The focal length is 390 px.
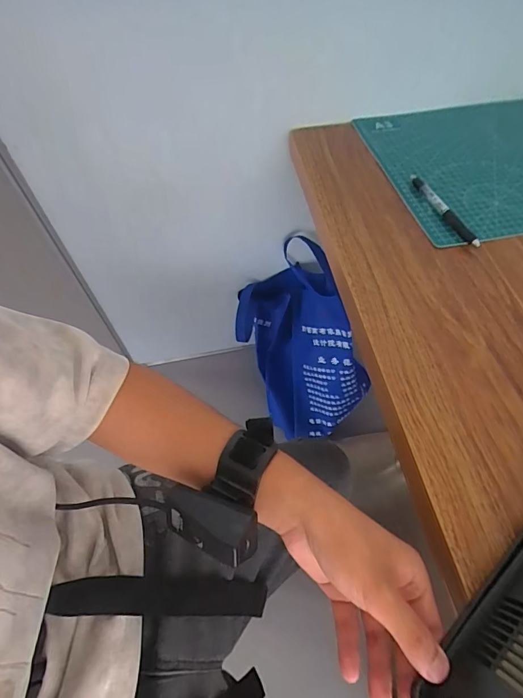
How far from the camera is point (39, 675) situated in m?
0.320

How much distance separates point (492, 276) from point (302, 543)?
1.165 ft

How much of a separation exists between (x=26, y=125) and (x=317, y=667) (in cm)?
118.1

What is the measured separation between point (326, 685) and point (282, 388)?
63.6 cm

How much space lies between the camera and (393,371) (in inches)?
14.59

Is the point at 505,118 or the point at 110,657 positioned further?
the point at 505,118

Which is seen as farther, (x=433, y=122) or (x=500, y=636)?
(x=433, y=122)

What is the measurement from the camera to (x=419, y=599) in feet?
0.873

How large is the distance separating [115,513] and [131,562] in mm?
56

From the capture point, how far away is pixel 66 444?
35.0 cm

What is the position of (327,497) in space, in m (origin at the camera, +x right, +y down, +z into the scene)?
(0.046, 0.103, 0.272)

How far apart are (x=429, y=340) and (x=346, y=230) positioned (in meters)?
0.173

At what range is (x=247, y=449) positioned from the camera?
0.969 feet

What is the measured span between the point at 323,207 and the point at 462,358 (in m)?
0.251

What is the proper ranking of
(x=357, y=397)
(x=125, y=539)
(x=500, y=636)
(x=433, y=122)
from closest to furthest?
(x=500, y=636) → (x=125, y=539) → (x=433, y=122) → (x=357, y=397)

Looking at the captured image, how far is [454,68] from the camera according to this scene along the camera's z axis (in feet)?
2.302

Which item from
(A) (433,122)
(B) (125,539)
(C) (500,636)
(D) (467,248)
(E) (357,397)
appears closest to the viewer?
(C) (500,636)

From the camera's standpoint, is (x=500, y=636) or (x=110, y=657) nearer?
(x=500, y=636)

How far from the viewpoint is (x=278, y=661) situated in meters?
0.834

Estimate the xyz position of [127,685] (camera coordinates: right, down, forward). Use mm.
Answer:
(-116, 291, 339)

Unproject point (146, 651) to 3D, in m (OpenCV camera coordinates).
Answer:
(-0.115, 0.301, 0.390)

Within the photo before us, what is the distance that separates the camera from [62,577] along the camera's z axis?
370mm

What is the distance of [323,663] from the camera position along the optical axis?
0.823 metres
